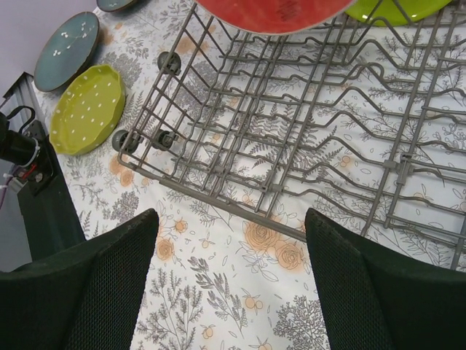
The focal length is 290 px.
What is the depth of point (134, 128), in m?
0.340
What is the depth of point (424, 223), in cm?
26.1
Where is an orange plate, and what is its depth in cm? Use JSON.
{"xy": [256, 16], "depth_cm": 26.9}
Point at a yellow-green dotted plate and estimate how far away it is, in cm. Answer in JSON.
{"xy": [89, 109], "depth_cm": 55.9}
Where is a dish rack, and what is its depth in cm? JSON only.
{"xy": [354, 129], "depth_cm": 32.0}
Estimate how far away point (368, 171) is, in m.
0.299
